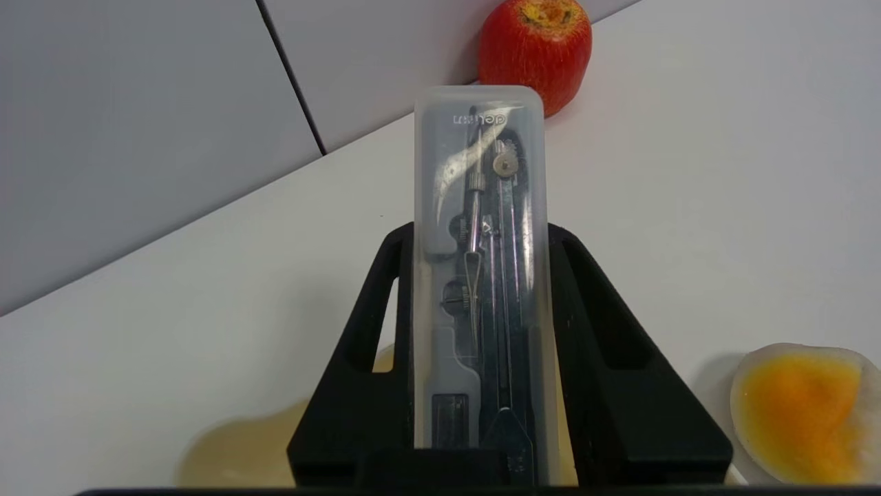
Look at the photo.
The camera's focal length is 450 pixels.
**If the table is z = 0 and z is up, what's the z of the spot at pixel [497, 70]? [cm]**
About 4.6 centimetres.

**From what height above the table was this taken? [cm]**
About 24.1 centimetres.

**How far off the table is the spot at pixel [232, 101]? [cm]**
About 7.3 centimetres.

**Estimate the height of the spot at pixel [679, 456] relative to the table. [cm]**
About 16.7 centimetres.

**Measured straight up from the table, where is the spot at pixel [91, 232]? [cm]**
About 2.9 centimetres.

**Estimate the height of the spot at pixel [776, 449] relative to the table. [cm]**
About 2.7 centimetres.

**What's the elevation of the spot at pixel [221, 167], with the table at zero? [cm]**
About 3.2 centimetres.

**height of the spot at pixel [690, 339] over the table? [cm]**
About 0.0 centimetres.

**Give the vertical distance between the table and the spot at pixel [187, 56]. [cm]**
About 10.8 centimetres.

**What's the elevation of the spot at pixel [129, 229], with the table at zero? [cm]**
About 1.9 centimetres.

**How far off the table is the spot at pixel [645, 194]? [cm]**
About 0.0 centimetres.

